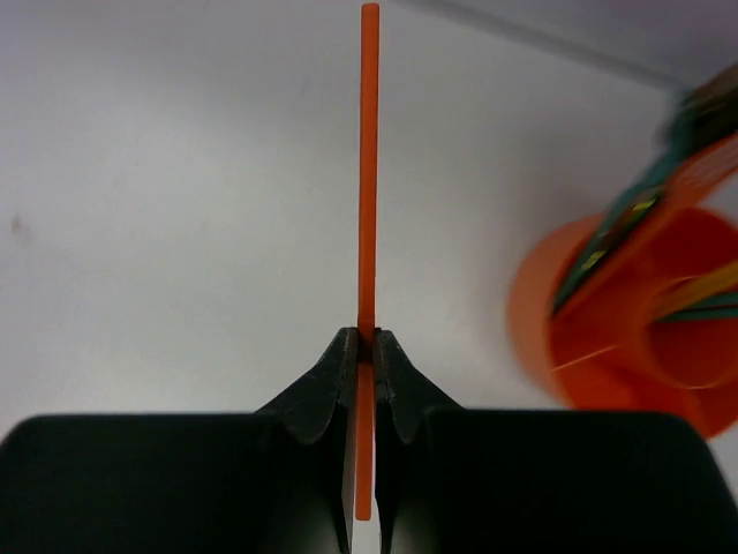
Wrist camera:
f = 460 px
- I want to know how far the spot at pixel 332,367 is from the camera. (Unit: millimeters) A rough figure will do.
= 106
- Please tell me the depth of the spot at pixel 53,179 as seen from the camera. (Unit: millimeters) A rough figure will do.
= 337
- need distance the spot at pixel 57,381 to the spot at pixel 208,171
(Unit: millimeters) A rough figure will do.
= 198
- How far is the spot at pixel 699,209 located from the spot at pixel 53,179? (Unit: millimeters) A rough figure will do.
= 435
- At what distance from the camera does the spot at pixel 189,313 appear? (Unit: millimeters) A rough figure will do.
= 344
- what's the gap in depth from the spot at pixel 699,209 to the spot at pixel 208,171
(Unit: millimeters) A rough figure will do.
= 79
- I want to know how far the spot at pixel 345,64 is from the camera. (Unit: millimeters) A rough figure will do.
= 339
